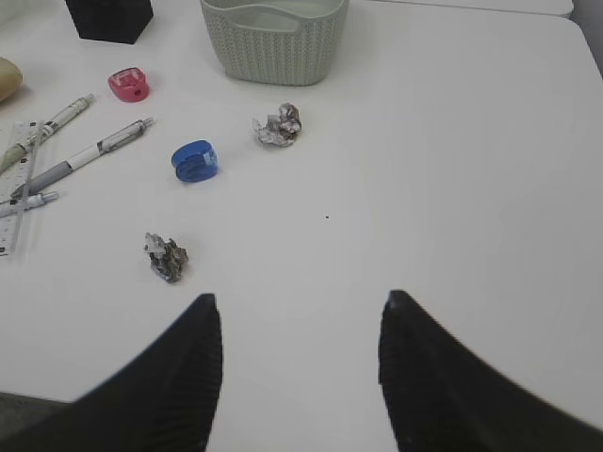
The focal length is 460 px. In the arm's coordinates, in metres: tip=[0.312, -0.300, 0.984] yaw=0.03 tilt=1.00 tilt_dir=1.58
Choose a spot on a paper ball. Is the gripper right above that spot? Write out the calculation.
Paper ball: at (167, 257)
Going straight down, the gripper lands at: (285, 428)
Error right in the picture ≈ -0.094 m
Error up in the picture ≈ 0.124 m
Picture right, in the arm's axes = (cos(yaw), sin(yaw)) = (cos(0.03), sin(0.03)) = (1.000, 0.030)
Picture up, in the arm's axes = (-sin(yaw), cos(yaw)) = (-0.030, 1.000)
Move = error right × picture right + error up × picture up = -0.094 × (1.000, 0.030) + 0.124 × (-0.030, 1.000) = (-0.098, 0.121) m
New position = tip + move = (0.312, -0.300) + (-0.098, 0.121) = (0.214, -0.179) m
Length of the move = √((-0.098)² + 0.121²) = 0.156 m
Lined up (within 0.02 m)? 0.156 ≥ 0.02, so no
